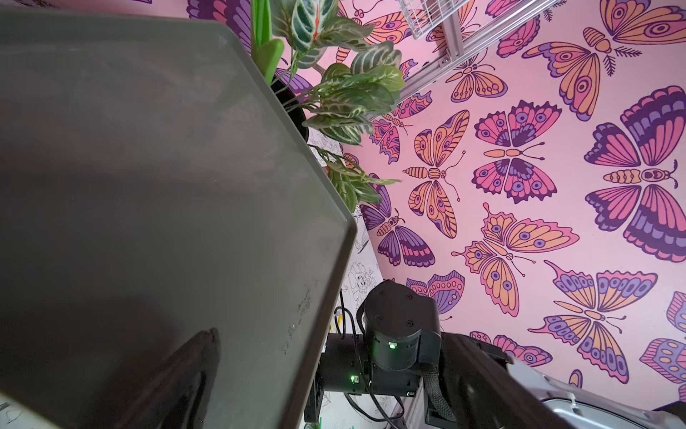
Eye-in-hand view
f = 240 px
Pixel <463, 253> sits 25.6 inches from the camera.
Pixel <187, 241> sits 4.5 inches from the camera.
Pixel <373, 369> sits 8.7 inches from the camera.
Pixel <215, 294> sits 4.6 inches from the camera.
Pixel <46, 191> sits 3.3 inches from the camera.
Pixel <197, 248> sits 4.6 inches from the camera.
